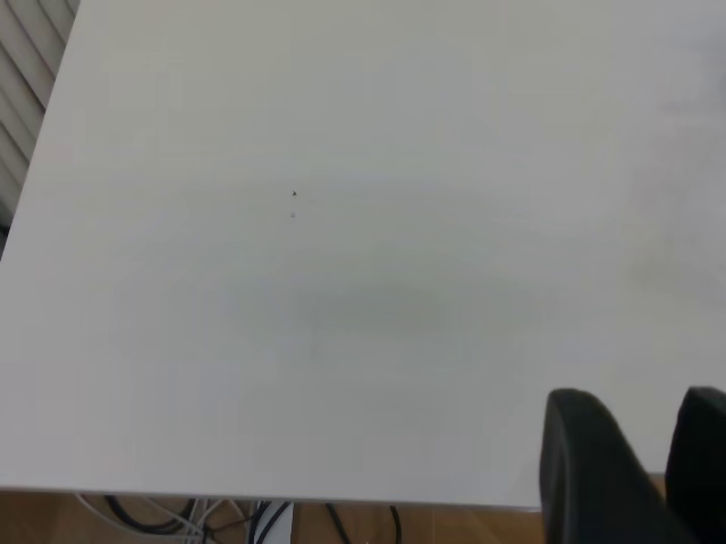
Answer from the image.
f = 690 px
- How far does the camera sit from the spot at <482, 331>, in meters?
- Approx. 0.495 m
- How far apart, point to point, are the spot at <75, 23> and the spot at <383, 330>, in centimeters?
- Approx. 40.9 cm
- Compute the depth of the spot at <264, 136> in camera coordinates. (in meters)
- Approx. 0.574 m
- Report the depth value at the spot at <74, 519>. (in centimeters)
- Approx. 129.5 cm
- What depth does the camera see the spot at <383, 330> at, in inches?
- Approx. 19.6 in
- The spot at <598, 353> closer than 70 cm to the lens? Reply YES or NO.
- YES
